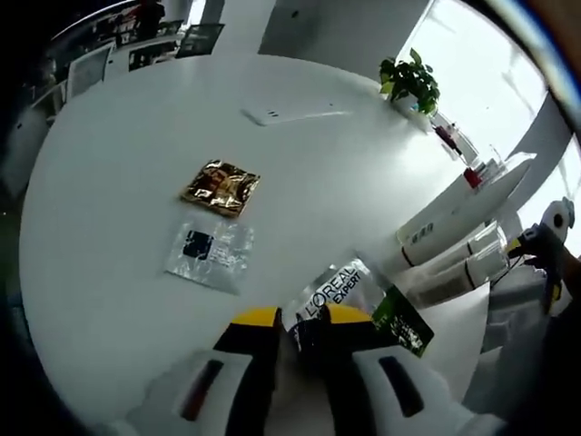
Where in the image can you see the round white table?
(109, 272)

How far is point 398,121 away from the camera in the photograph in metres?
0.589

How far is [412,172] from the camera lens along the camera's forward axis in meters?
0.352

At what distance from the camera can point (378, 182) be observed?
0.890ft

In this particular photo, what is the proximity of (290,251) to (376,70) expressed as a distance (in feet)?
8.715

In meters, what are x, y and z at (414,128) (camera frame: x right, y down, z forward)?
(0.531, -0.395, 0.654)

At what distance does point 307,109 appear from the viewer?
1.129 feet

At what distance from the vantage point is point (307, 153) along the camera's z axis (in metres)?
0.253

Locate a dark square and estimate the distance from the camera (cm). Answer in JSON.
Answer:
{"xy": [197, 243], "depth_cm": 14.1}

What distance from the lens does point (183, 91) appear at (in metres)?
0.274

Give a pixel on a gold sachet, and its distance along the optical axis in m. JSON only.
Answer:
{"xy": [221, 188], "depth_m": 0.176}

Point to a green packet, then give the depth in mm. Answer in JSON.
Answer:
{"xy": [401, 323], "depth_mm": 149}

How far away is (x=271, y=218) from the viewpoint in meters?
0.178

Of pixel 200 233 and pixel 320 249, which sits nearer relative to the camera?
pixel 200 233

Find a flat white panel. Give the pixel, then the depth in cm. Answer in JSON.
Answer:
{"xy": [290, 113], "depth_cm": 31.0}

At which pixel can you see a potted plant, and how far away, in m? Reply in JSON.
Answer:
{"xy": [411, 84], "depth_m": 0.598}

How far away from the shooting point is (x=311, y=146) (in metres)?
0.267

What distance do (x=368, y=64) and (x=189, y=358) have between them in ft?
9.225

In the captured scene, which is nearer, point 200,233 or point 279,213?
point 200,233

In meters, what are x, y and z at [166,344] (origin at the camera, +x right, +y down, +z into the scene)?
(-0.092, 0.091, 0.092)

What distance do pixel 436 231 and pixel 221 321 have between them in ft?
0.601

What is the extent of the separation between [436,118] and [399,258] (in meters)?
2.411

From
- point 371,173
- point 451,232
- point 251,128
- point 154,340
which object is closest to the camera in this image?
point 154,340
